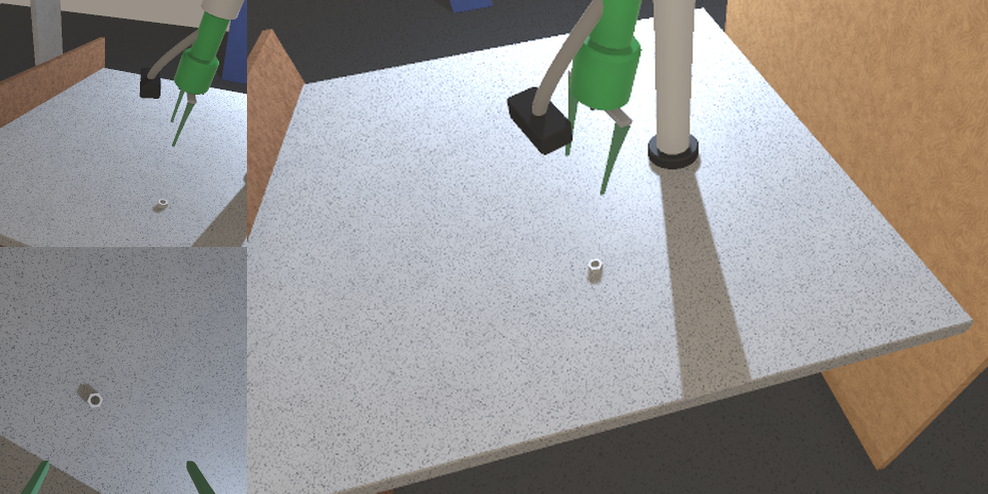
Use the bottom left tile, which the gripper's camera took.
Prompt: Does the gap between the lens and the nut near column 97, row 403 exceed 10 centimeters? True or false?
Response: true

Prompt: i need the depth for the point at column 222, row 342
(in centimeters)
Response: 32.0

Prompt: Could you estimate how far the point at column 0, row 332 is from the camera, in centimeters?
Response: 24.4

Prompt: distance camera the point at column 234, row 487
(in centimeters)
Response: 32.8

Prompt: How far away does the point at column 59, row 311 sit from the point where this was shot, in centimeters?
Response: 26.1

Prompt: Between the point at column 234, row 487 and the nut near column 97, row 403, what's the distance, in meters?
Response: 0.273

